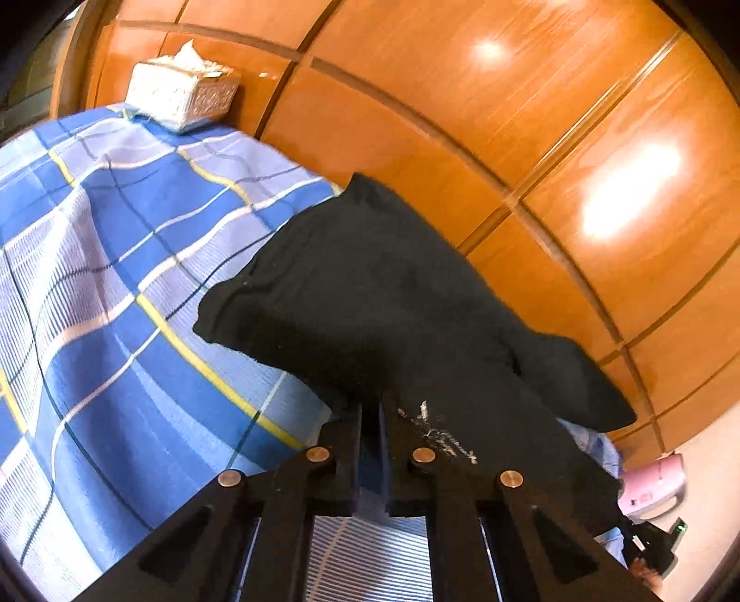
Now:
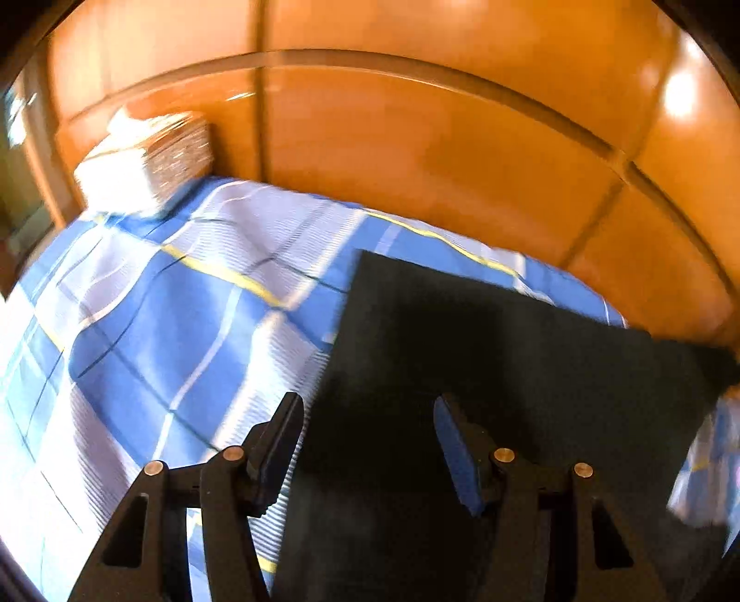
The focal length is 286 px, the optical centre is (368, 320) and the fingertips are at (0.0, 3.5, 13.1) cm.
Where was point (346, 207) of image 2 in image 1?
[309, 172]
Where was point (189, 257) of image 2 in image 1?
[194, 161]
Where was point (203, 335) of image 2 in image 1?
[192, 203]
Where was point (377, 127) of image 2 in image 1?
[348, 131]
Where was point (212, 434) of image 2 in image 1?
[179, 250]
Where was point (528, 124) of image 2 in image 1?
[448, 158]
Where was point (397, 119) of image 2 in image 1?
[363, 131]
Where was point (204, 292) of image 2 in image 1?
[198, 183]
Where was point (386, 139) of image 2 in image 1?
[351, 141]
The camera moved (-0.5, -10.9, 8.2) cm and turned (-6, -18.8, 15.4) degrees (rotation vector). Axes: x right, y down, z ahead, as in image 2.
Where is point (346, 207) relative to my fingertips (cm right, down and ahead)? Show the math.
Match in image 1: (309, 172)
Lens distortion: too large to triangulate
Estimated depth ≈ 26.8 cm
Right of the camera ≈ -2.2 cm
Down from the camera ≈ -11.2 cm
Offset = (right, down, depth) - fingertips = (-2.2, -11.2, 26.8) - (0.0, 3.5, 13.1) = (-2.2, -14.7, 13.7) cm
Between the fingers? no
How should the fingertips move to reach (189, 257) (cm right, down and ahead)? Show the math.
Match in image 1: (194, 161)
Lens distortion: too large to triangulate
Estimated depth ≈ 20.8 cm
Right of the camera ≈ -15.5 cm
Down from the camera ≈ -5.5 cm
Offset = (right, down, depth) - fingertips = (-15.5, -5.5, 20.8) - (0.0, 3.5, 13.1) = (-15.5, -9.0, 7.7) cm
Between the fingers? no
